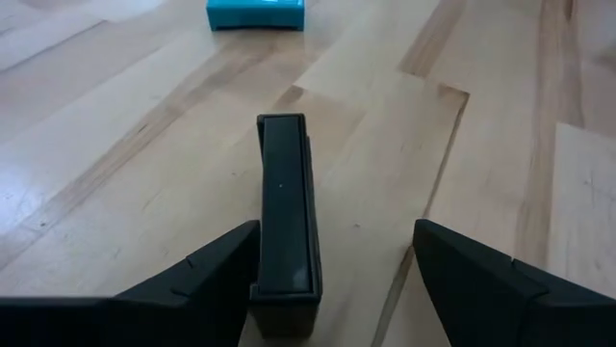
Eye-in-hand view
Prompt: Distance from the end of the fingers to the flat dark rectangle at pixel column 287, row 208, please. [centimeters] Digits only.
Response: 3.0

